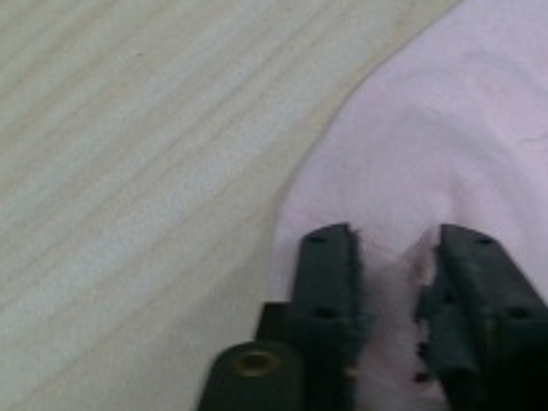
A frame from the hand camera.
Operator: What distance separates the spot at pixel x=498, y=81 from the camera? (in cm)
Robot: 10.6 cm
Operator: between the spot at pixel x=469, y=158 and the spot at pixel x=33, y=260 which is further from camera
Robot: The spot at pixel x=33, y=260
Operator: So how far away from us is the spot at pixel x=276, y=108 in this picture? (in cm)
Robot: 12.6 cm
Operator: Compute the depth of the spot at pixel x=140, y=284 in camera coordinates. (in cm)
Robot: 11.9 cm
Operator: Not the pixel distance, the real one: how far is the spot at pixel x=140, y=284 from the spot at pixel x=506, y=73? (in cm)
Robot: 8.2 cm
